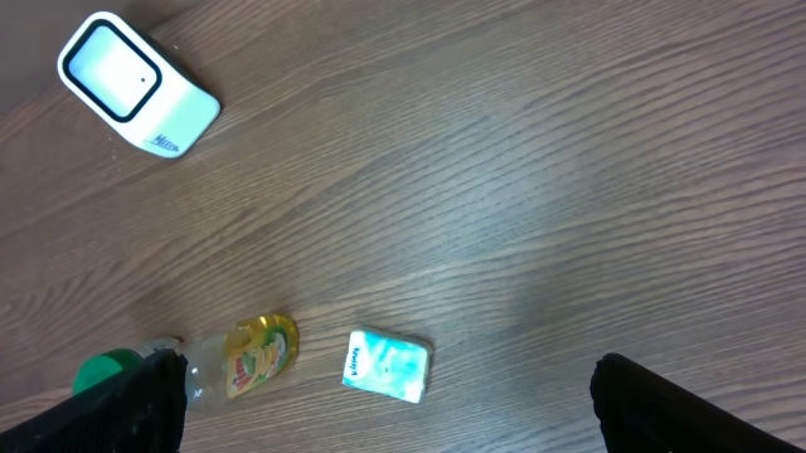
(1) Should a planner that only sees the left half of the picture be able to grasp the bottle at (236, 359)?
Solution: Yes
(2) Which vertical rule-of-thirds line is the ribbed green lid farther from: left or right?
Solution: Right
